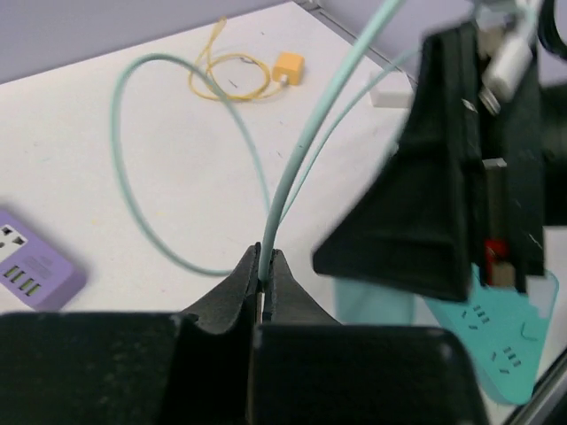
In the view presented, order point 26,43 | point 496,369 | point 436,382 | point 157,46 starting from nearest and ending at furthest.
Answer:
point 436,382 → point 496,369 → point 26,43 → point 157,46

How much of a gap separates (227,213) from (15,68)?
0.40 metres

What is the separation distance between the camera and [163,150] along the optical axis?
1.490 feet

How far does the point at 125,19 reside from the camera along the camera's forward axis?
0.54 meters

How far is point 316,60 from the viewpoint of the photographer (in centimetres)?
58.8

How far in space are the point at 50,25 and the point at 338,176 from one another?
458mm

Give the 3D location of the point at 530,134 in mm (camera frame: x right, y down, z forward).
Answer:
(80, -26, 111)

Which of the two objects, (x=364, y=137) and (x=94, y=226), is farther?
(x=364, y=137)

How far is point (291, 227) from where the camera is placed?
1.329ft

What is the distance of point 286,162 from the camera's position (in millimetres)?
458

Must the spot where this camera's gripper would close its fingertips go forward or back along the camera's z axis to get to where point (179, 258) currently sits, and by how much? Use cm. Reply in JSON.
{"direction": "forward", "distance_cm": 21.8}

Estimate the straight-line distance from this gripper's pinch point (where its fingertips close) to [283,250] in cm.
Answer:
24.0

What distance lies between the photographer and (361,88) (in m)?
0.56

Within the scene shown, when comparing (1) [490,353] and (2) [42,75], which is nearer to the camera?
(1) [490,353]

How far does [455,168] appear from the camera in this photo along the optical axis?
12.4cm

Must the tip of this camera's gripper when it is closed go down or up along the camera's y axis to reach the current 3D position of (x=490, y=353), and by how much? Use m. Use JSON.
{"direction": "down", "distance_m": 0.109}

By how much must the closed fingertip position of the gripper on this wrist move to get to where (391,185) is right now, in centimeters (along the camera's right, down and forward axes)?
(5.3, -3.0, 0.1)

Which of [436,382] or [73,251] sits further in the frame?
[73,251]

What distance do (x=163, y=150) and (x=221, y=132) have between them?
0.271ft

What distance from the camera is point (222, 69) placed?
55.6 centimetres

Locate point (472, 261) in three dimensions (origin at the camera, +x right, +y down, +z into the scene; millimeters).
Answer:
(73, 18, 132)

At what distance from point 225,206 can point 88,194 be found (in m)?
0.16

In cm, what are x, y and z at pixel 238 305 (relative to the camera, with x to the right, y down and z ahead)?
(-1.1, 2.2, 8.5)

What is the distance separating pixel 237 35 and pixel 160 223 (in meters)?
0.40

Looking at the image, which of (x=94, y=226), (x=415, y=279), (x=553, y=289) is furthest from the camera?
(x=94, y=226)

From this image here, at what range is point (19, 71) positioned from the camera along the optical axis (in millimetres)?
502
